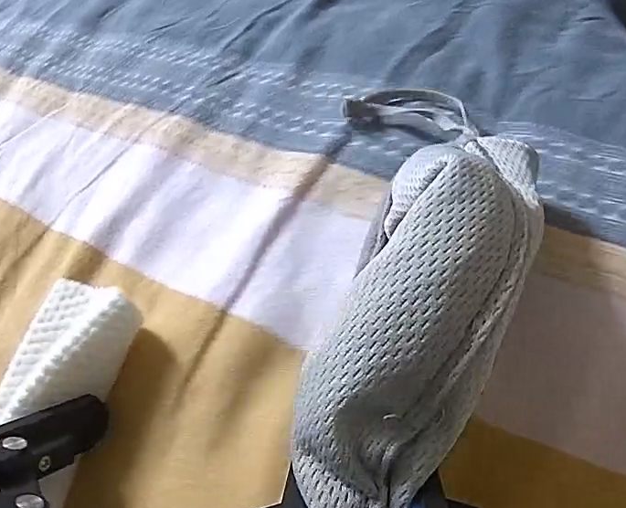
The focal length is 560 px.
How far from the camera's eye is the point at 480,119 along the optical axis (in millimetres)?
223

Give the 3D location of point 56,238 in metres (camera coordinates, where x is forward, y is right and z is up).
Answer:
(0.224, -0.108, 0.009)

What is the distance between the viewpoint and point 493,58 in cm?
24.8

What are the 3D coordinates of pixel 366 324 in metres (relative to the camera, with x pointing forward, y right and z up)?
(0.094, 0.009, -0.012)

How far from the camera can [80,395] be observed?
0.168 meters

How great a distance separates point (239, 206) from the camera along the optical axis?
0.216 m

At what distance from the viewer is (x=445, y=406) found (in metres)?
0.097

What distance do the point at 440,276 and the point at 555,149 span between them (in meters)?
0.143

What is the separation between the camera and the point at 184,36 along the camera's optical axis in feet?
0.983

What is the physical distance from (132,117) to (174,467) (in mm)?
171

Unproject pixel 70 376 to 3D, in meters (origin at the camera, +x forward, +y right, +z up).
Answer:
(0.167, -0.077, -0.037)

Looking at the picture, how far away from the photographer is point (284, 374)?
170 mm

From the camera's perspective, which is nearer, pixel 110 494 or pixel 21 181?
pixel 110 494

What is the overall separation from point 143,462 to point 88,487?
0.021 m

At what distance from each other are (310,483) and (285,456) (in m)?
0.062

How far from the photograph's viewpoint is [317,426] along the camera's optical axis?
92mm

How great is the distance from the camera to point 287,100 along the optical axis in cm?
24.8

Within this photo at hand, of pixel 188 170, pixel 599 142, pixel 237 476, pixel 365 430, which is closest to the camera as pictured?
pixel 365 430

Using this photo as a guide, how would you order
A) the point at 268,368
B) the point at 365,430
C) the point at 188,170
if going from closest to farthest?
1. the point at 365,430
2. the point at 268,368
3. the point at 188,170

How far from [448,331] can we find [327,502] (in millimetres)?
36

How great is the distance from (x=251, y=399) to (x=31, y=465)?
0.069 meters

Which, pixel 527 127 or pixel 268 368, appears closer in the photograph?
pixel 268 368
